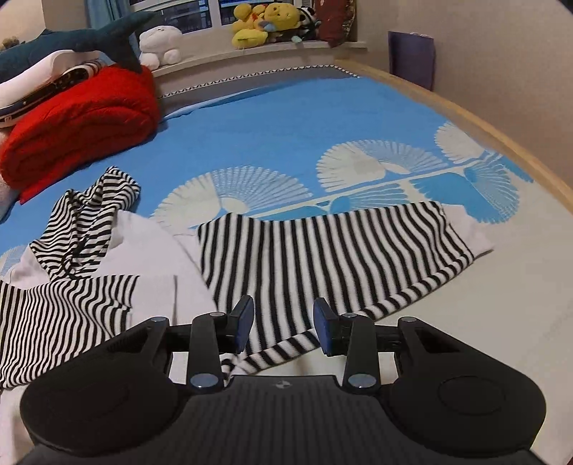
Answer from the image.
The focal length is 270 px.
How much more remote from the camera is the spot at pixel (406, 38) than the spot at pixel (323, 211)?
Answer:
40.7 cm farther.
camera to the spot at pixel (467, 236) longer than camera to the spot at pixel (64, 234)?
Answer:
no
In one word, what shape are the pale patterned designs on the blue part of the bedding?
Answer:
Fans
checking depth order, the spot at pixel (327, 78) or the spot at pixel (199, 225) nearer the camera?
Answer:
The spot at pixel (199, 225), I think.
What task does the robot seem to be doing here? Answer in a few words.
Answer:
Handling clothes on a bed
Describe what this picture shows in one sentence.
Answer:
Black-and-white striped clothing lies spread out on a bed with blue and cream bedding, with a red cushion-like item and stuffed toys behind it and black gripper fingers in the foreground.
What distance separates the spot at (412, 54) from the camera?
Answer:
82.9 cm from the camera.
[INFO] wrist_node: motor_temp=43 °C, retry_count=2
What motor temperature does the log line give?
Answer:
The log line gives a motor temperature of 43 °C.
